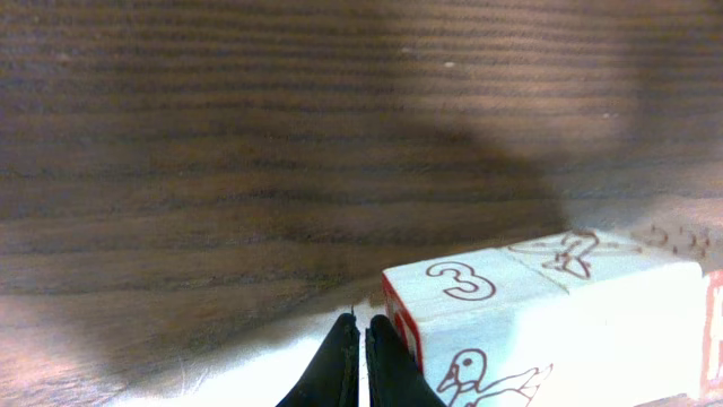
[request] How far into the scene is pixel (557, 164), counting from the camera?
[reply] ~11.8 cm
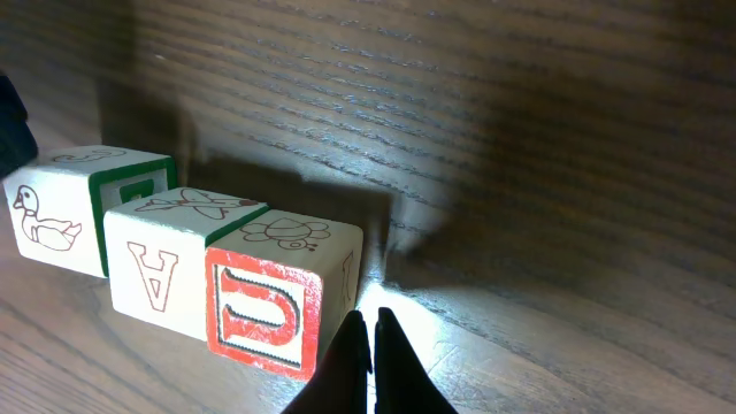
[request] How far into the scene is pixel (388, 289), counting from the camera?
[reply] ~10.8 cm
